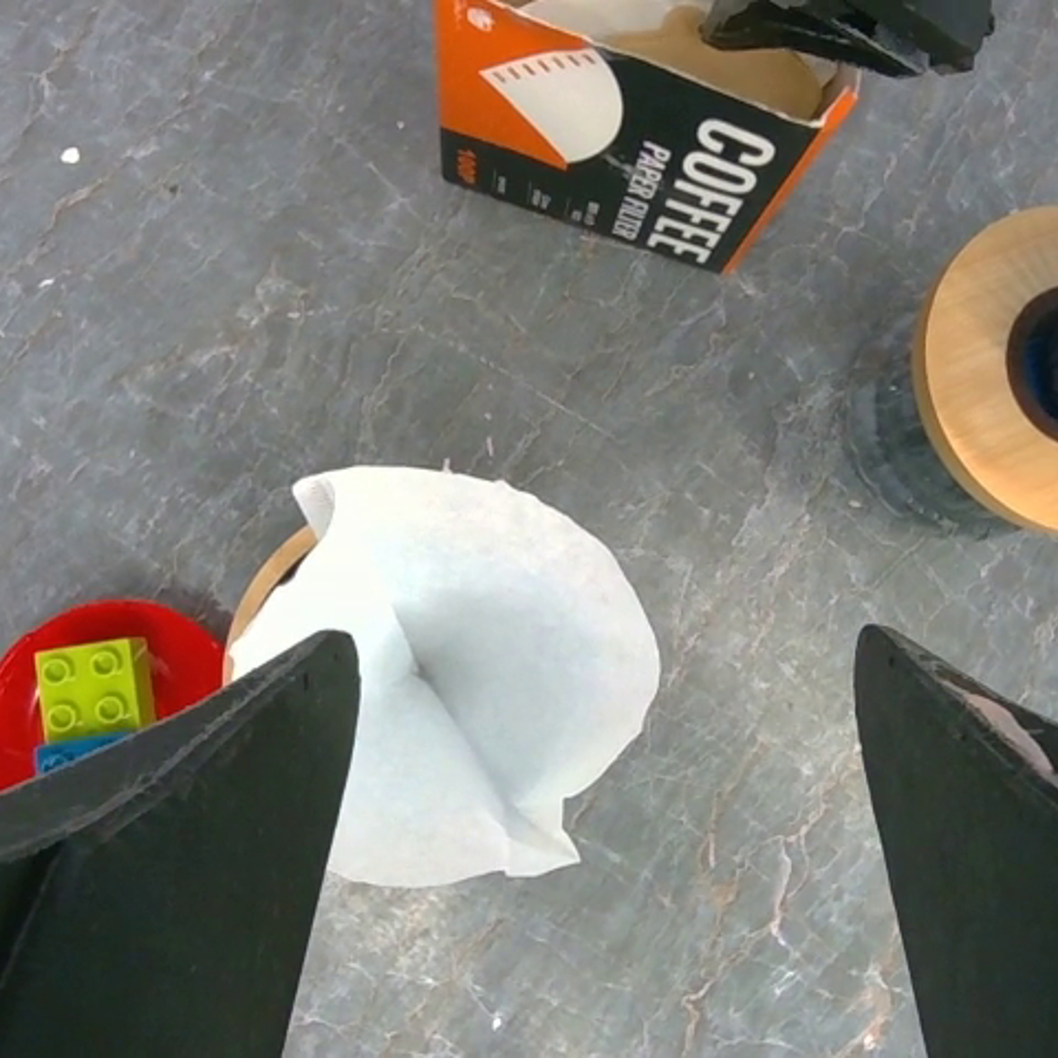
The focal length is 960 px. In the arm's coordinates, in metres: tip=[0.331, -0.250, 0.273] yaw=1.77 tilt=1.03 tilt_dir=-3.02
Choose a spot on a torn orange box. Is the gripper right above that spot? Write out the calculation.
Torn orange box: at (602, 142)
Going straight down, the gripper lands at: (551, 657)
Gap right in the picture ≈ 0.023 m
Gap up in the picture ≈ 0.188 m
Picture right, in the arm's axes = (cos(yaw), sin(yaw)) = (cos(1.77), sin(1.77)) = (-0.198, 0.980)
Picture up, in the arm's axes = (-sin(yaw), cos(yaw)) = (-0.980, -0.198)
Move = gap right × picture right + gap up × picture up = 0.023 × (-0.198, 0.980) + 0.188 × (-0.980, -0.198) = (-0.189, -0.015) m
Goal = tip + move = (0.331, -0.250) + (-0.189, -0.015) = (0.142, -0.265) m
Length of the move = √((-0.189)² + (-0.015)²) = 0.190 m
Lined up (within 0.02 m)? 0.190 ≥ 0.02, so no
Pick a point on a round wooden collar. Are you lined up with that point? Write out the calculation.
Round wooden collar: at (1043, 474)
Going straight down, the gripper lands at: (551, 657)
Gap right in the picture ≈ 0.174 m
Gap up in the picture ≈ 0.063 m
Picture right, in the arm's axes = (cos(yaw), sin(yaw)) = (cos(1.77), sin(1.77)) = (-0.198, 0.980)
Picture up, in the arm's axes = (-sin(yaw), cos(yaw)) = (-0.980, -0.198)
Move = gap right × picture right + gap up × picture up = 0.174 × (-0.198, 0.980) + 0.063 × (-0.980, -0.198) = (-0.096, 0.158) m
Goal = tip + move = (0.331, -0.250) + (-0.096, 0.158) = (0.235, -0.092) m
Length of the move = √((-0.096)² + 0.158²) = 0.185 m
Lined up (within 0.02 m)? 0.185 ≥ 0.02, so no
